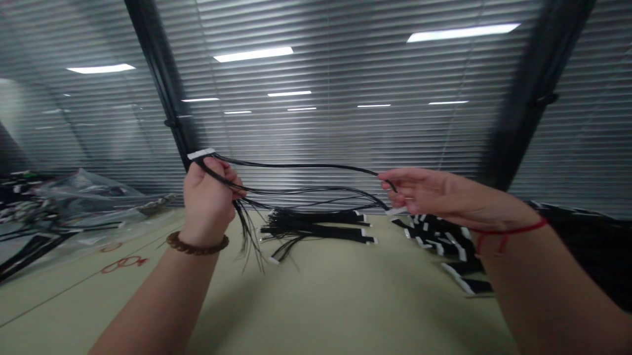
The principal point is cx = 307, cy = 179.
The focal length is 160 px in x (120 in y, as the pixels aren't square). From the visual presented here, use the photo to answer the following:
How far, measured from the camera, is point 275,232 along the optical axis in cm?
47.3

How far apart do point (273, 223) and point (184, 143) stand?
49.9 cm

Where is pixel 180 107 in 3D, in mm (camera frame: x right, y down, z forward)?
(-434, -324, 534)

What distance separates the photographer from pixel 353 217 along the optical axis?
535 millimetres

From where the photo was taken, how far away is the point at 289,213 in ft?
1.924

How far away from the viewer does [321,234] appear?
0.445 m

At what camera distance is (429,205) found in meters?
0.165

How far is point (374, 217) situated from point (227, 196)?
503mm

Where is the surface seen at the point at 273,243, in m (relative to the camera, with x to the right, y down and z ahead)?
(-0.091, 0.226, 0.413)

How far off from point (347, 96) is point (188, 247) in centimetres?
58.6

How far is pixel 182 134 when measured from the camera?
55.5cm

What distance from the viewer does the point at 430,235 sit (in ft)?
1.336

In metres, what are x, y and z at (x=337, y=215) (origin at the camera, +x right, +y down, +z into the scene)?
(0.103, 0.172, 0.549)

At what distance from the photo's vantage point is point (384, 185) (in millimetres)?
218

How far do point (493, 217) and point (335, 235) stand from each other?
1.119ft

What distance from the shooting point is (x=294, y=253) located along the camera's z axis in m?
0.370

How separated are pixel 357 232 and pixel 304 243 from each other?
0.157m
